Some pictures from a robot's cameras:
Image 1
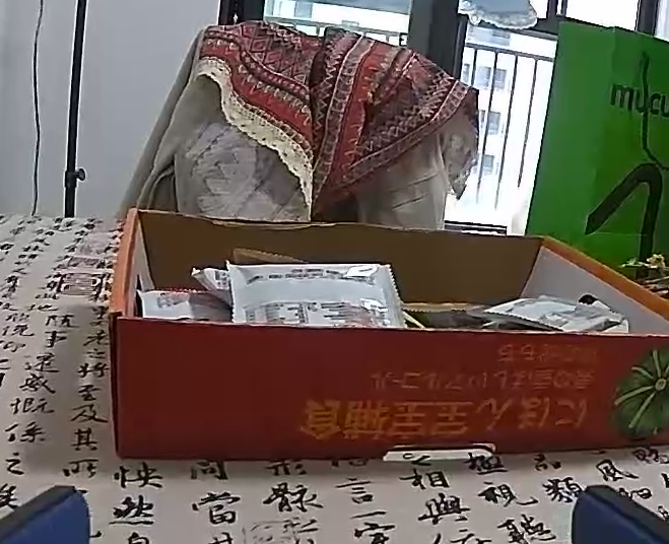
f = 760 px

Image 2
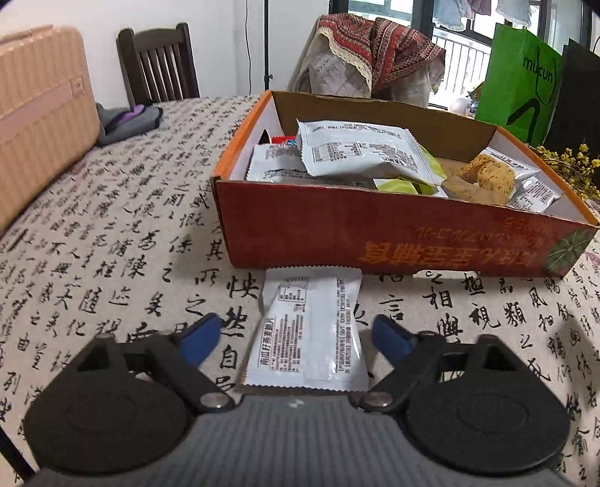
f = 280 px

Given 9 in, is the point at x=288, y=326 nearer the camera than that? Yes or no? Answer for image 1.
no

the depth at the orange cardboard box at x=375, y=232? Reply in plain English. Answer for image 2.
Roughly 6.2 in from the viewpoint.

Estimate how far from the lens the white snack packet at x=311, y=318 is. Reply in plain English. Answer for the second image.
Somewhere near 5.8 in.

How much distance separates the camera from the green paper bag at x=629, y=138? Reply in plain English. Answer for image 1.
Around 29.1 in.

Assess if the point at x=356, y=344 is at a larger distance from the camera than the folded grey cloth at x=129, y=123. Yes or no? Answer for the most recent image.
no

